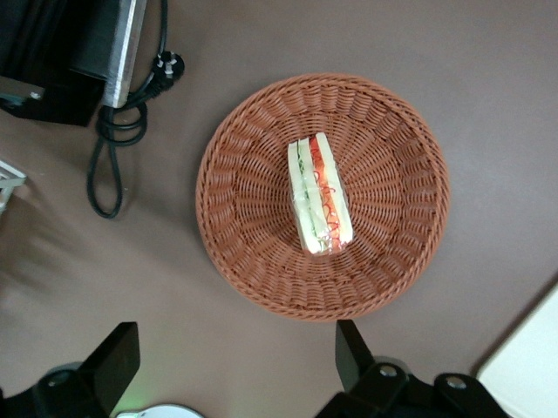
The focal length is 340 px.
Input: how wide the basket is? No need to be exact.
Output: The width of the basket is 29 centimeters.
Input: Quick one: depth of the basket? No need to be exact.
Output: Relative to the camera, the basket sits at a depth of 45 centimeters.
